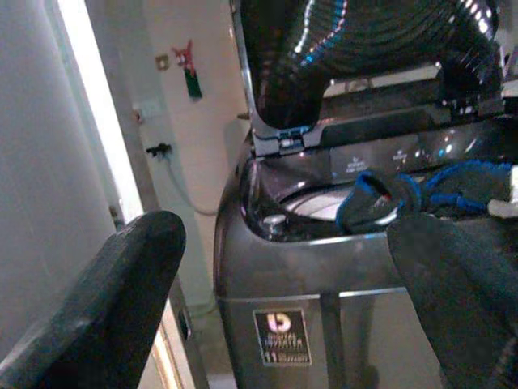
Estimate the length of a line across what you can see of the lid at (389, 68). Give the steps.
Real size ≈ 45.8 cm
Edge pixels: (244, 77), (498, 62)
Size in pixels = √((498 − 244)² + (77 − 62)²) = 254 px
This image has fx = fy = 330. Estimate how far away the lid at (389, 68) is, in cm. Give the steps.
Distance from the camera = focal length × real size ÷ size in pixels = 330 × 45.8 ÷ 254 = 59.5 cm
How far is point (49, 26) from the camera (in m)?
0.218
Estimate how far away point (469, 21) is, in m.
0.543
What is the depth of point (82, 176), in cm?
23.2
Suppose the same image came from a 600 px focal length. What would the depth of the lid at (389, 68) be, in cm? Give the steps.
Distance from the camera = focal length × real size ÷ size in pixels = 600 × 45.8 ÷ 254 = 108.2 cm
